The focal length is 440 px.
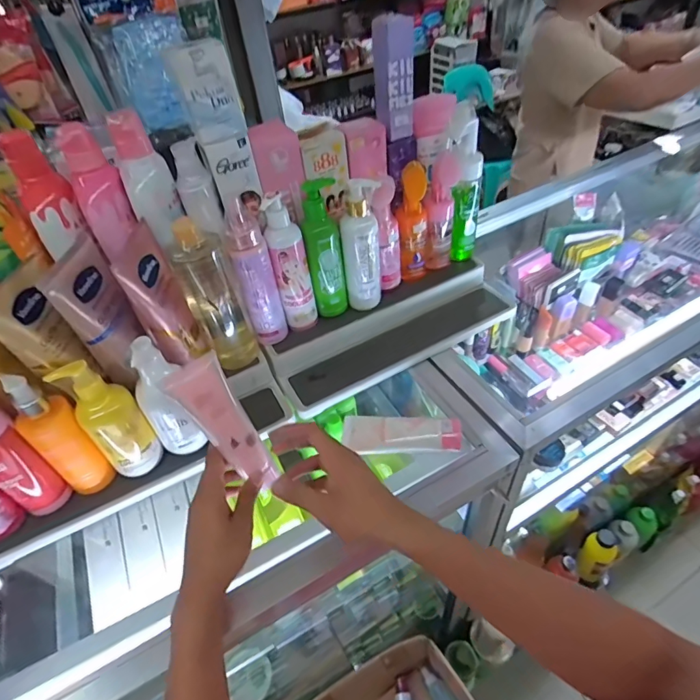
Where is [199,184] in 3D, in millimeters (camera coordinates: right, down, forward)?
(-170, -187, 494)

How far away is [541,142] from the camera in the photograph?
135.5 cm

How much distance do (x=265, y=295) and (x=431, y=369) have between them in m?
0.25

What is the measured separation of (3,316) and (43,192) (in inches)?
5.77

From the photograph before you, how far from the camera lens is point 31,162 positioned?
0.45m

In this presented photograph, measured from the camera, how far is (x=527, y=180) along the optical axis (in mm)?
1505

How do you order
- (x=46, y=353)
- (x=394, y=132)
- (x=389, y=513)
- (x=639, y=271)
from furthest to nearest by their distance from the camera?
(x=639, y=271) → (x=394, y=132) → (x=46, y=353) → (x=389, y=513)

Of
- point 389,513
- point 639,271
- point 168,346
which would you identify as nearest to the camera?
point 389,513

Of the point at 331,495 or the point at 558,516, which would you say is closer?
the point at 331,495

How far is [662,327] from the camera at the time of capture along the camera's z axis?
1296 millimetres

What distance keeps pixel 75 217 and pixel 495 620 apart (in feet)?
1.90

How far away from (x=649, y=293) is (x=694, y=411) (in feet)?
2.31

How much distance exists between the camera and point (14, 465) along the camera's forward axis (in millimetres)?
455

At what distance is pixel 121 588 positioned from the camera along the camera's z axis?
0.57 metres

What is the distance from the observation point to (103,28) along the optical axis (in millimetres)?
612

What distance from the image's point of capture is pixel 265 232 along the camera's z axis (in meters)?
0.54

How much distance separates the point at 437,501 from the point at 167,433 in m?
0.35

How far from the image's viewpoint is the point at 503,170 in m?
2.45

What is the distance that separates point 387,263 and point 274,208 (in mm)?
196

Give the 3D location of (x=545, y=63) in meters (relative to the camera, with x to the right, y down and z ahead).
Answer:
(0.539, -0.789, 1.201)

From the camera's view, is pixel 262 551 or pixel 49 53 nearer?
pixel 262 551

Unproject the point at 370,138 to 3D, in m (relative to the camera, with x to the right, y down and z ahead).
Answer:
(0.027, -0.275, 0.567)

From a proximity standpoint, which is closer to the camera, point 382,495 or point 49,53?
point 382,495
